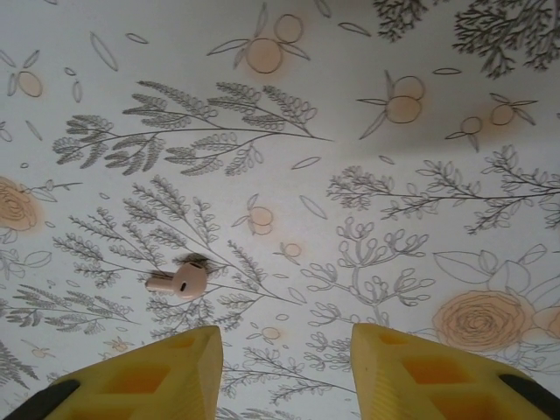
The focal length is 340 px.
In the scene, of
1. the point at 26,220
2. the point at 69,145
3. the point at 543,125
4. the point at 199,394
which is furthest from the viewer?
the point at 26,220

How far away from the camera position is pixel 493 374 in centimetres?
6.3

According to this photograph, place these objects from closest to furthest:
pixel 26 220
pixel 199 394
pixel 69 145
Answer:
pixel 199 394
pixel 69 145
pixel 26 220

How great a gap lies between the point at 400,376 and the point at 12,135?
0.164 metres

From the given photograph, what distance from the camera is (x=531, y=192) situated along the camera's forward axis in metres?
0.118

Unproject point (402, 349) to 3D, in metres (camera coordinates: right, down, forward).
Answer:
(0.026, 0.030, 0.073)

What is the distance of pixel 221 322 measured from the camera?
0.576ft

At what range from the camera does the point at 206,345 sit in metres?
0.077

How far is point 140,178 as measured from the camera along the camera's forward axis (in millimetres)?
139

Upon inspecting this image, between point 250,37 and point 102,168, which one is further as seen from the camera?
point 102,168

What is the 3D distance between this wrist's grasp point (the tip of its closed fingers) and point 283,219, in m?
0.055

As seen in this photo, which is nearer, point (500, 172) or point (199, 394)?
point (199, 394)

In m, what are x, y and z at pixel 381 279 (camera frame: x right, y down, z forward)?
(0.042, 0.030, 0.146)

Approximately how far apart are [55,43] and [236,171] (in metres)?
0.076

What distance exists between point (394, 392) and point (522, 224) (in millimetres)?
97

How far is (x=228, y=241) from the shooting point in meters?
0.149

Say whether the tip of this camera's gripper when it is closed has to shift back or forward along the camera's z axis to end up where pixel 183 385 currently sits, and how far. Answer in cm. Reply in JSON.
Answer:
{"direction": "back", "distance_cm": 3.1}

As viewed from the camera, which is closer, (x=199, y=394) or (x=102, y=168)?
(x=199, y=394)

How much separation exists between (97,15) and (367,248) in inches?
5.01

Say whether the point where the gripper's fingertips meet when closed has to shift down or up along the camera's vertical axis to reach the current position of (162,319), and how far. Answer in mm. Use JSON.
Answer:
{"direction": "down", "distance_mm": 23}

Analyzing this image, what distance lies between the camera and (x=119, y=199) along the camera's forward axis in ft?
0.479

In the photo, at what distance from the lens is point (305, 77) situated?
0.110 metres

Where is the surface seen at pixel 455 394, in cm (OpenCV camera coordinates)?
(3.0, 3.2, 5.8)

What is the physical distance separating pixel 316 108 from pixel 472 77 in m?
0.048

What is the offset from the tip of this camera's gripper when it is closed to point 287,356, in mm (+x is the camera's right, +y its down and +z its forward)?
(1, 43, 88)

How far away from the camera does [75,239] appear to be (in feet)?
0.532
